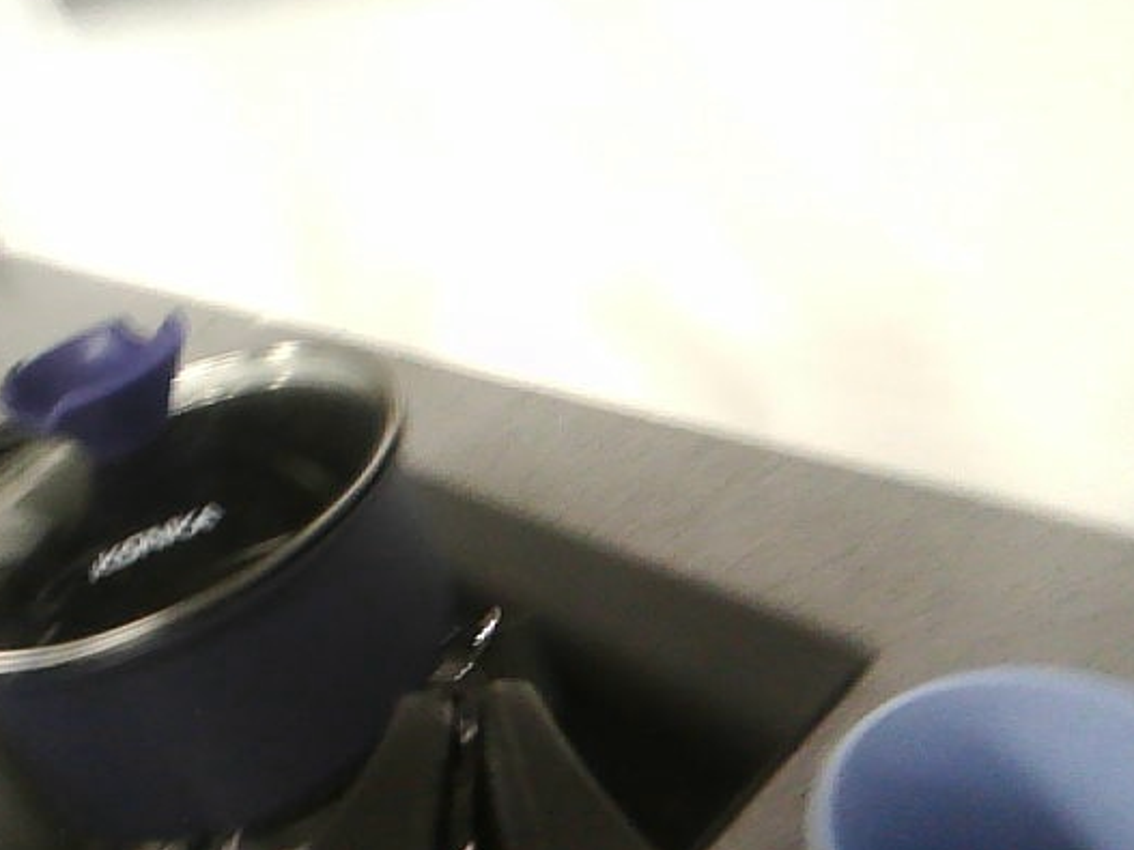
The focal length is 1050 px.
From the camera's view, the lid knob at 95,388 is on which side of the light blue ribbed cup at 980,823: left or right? left
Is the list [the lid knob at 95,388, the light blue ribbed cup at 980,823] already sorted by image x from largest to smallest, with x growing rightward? no
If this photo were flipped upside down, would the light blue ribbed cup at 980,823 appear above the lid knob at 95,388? yes
